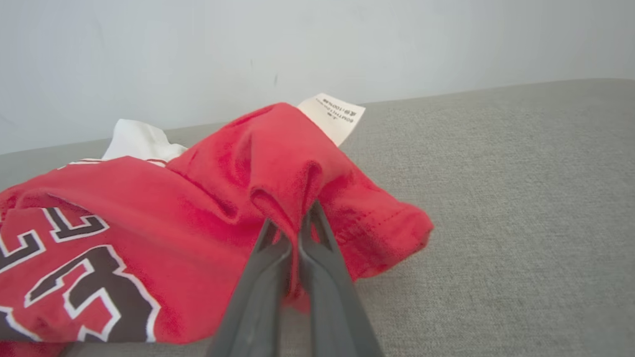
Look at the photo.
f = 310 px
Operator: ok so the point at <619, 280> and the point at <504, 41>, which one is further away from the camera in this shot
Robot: The point at <504, 41>
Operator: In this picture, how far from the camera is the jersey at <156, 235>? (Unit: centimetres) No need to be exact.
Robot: 15cm
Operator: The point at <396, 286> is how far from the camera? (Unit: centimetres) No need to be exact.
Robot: 15cm
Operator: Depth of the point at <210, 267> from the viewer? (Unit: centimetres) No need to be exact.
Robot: 14cm
